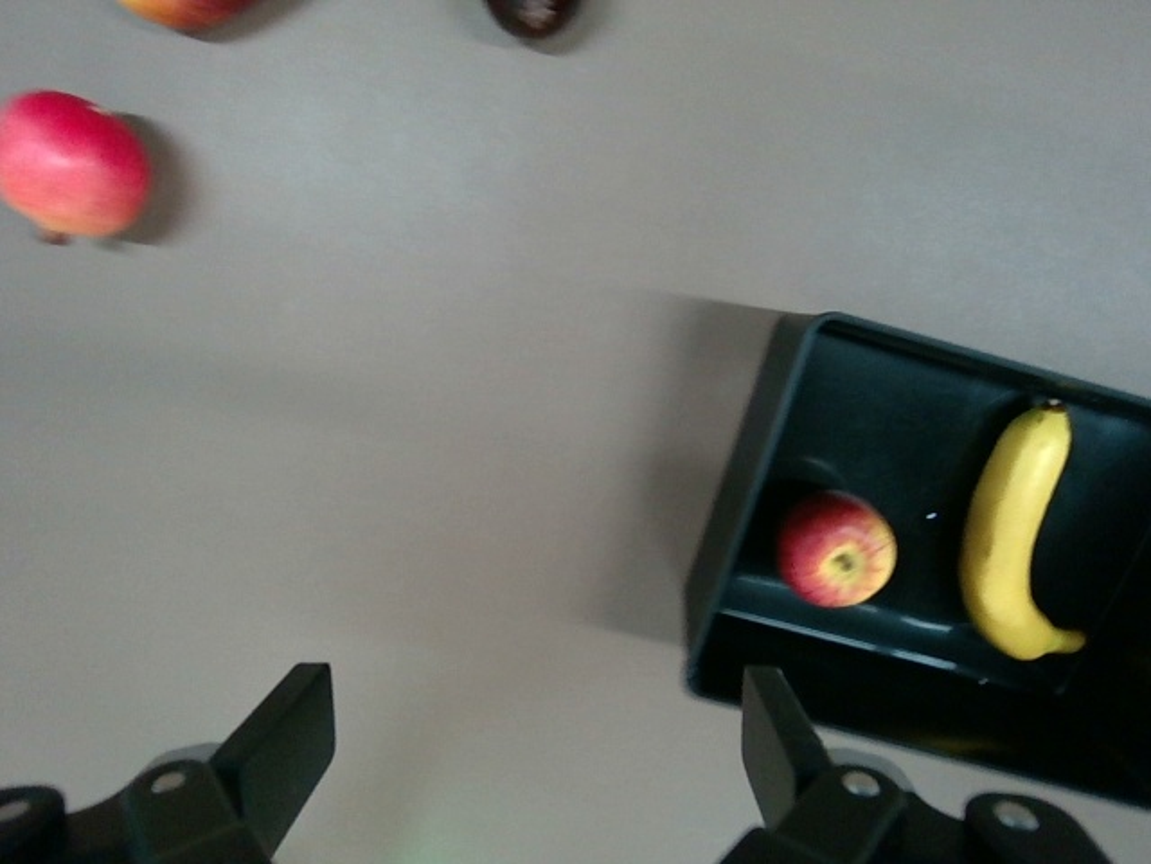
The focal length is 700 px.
Is the claim 'the banana is not on the right side of the photo' correct?
No.

If I tell you to grab whichever is farther right in the image, which do you take, the apple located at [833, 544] or the banana?
The banana.

Which half of the photo would you search to find the apple, left or right?
Right.

